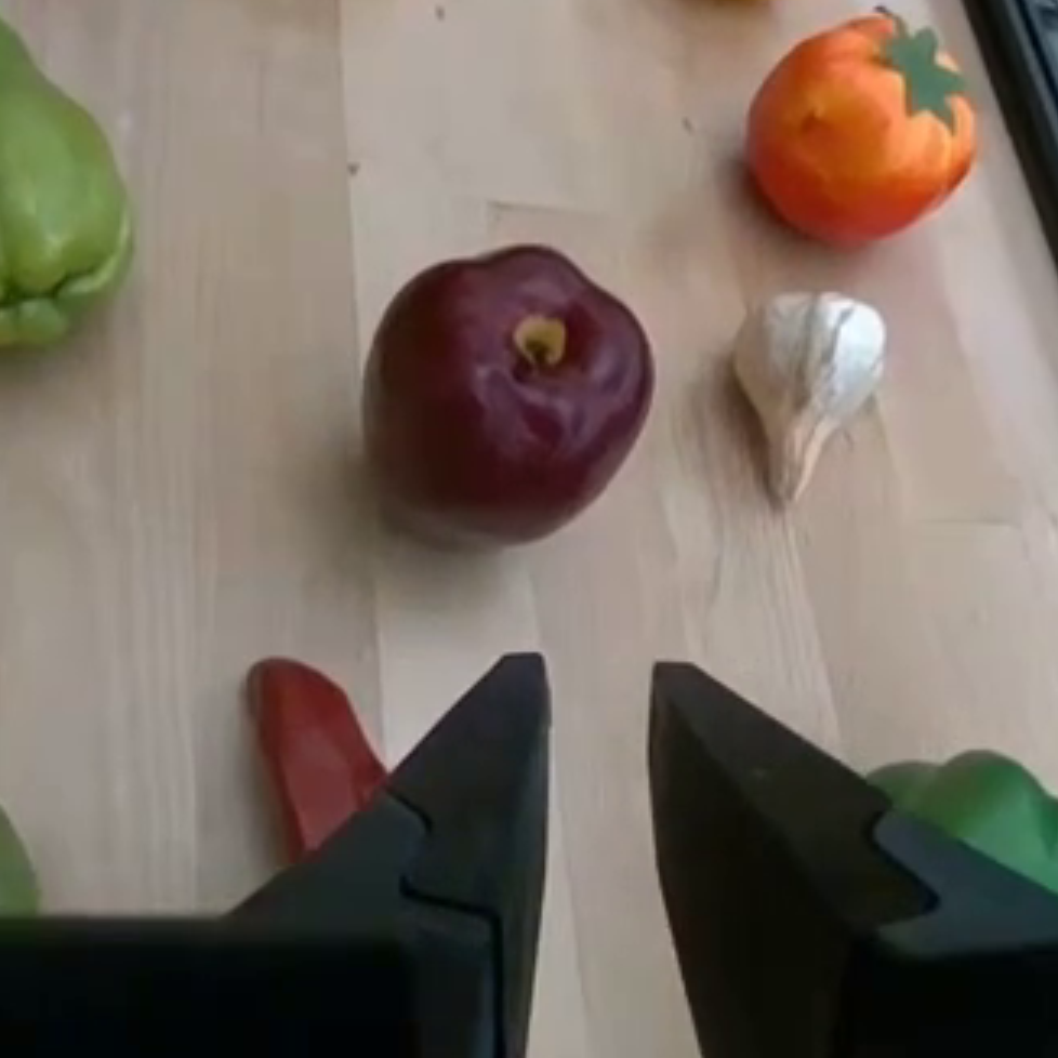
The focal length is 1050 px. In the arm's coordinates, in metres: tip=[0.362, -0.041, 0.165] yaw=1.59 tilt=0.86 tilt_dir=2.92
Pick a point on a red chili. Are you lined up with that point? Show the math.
Red chili: at (316, 748)
Going straight down, the gripper lands at: (364, 897)
Gap right in the picture ≈ -0.017 m
Gap up in the picture ≈ 0.029 m
Picture right, in the arm's axes = (cos(yaw), sin(yaw)) = (cos(1.59), sin(1.59)) = (-0.019, 1.000)
Picture up, in the arm's axes = (-sin(yaw), cos(yaw)) = (-1.000, -0.019)
Move = gap right * picture right + gap up * picture up = -0.017 * (-0.019, 1.000) + 0.029 * (-1.000, -0.019) = (-0.029, -0.018) m
Goal = tip + move = (0.362, -0.041) + (-0.029, -0.018) = (0.333, -0.059) m
Length of the move = sqrt((-0.029)^2 + (-0.018)^2) = 0.034 m
Lined up (within 0.02 m)? 0.034 >= 0.02, so no
